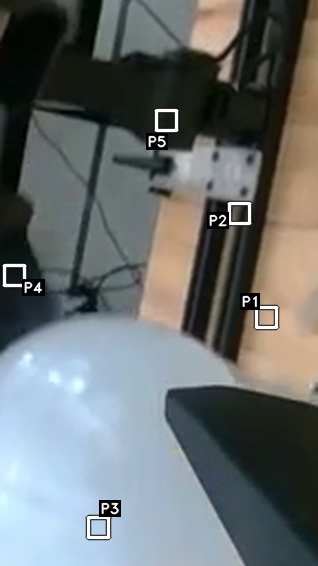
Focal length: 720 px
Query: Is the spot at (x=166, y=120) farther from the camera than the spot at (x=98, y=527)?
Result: yep
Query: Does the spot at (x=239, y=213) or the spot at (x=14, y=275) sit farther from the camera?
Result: the spot at (x=239, y=213)
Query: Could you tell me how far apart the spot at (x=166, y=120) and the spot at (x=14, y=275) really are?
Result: ~45.9cm
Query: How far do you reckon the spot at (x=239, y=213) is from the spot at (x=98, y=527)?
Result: ~60.5cm
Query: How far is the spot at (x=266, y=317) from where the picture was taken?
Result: ~71.6cm
